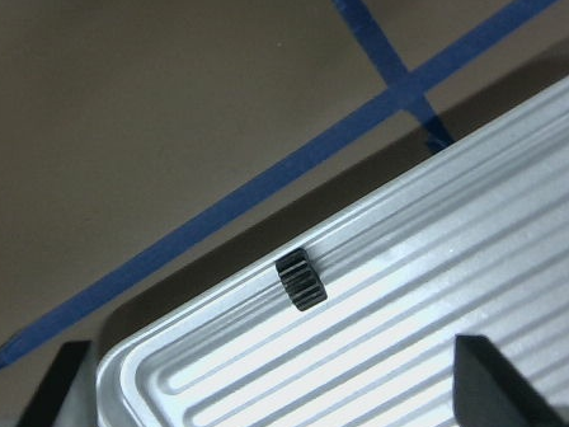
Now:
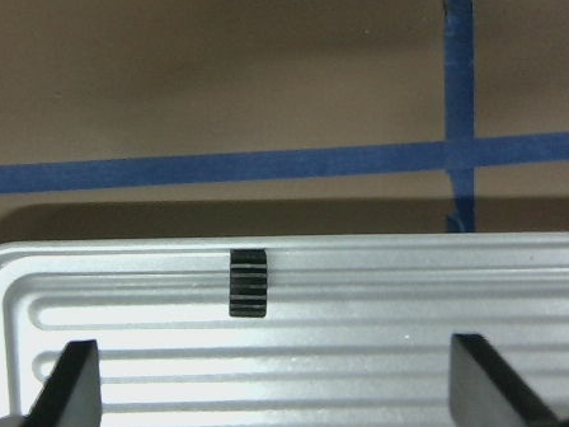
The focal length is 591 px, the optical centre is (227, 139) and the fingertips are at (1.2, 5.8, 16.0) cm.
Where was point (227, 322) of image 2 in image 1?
[306, 315]
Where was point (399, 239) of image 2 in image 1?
[399, 181]
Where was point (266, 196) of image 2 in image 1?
[279, 206]
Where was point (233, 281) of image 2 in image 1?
[287, 286]
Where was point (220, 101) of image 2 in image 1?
[204, 157]
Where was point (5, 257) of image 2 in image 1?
[119, 356]
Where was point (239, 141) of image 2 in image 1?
[236, 178]
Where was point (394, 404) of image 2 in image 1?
[473, 307]
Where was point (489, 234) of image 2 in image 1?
[467, 137]
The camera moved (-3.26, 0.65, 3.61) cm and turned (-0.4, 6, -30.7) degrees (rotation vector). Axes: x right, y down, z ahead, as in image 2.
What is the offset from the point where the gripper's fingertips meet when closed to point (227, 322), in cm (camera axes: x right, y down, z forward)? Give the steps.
In image 1: (306, 315)
Lens distortion: small
With the camera's turn undone = (306, 315) rotated by (0.4, -6, 30.7) degrees = (147, 310)
Shift in x = 147 − 227 = -80 px
Pixels from centre = 147 − 227 = -80 px
Depth = (focal length × move right − pixels from centre × move ahead) / shift = (591 × (-3.26) − (-80) × 3.61) / (-80) = (-1926.66 − (-288.8)) / (-80) = -1637.86 / (-80) = 20.5 cm
Right of the camera = (x − centre x) × depth / focal length = (227 − 227) × 20.5 / 591 = 0.0 cm
Down from the camera = (y − centre y) × depth / focal length = (322 − 139) × 20.5 / 591 = 6.3 cm
From the fingertips = (right, down, depth) − fingertips = (0.0, 6.3, 20.5) − (1.2, 5.8, 16.0) = (-1.2, 0.5, 4.5) cm
Between the fingers? no
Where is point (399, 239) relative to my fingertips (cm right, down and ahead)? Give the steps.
In image 1: (399, 181)
Lens distortion: small
With the camera's turn undone = (399, 181) rotated by (0.4, -6, 30.7) degrees = (293, 240)
Shift in x = 293 − 399 = -106 px
Pixels from centre = 293 − 227 = 66 px
Depth = (focal length × move right − pixels from centre × move ahead) / shift = (591 × (-3.26) − 66 × 3.61) / (-106) = (-1926.66 − 238.26) / (-106) = -2164.92 / (-106) = 20.4 cm
Right of the camera = (x − centre x) × depth / focal length = (399 − 227) × 20.4 / 591 = 5.9 cm
Down from the camera = (y − centre y) × depth / focal length = (239 − 139) × 20.4 / 591 = 3.5 cm
From the fingertips = (right, down, depth) − fingertips = (5.9, 3.5, 20.4) − (1.2, 5.8, 16.0) = (4.7, -2.3, 4.4) cm
Between the fingers? no
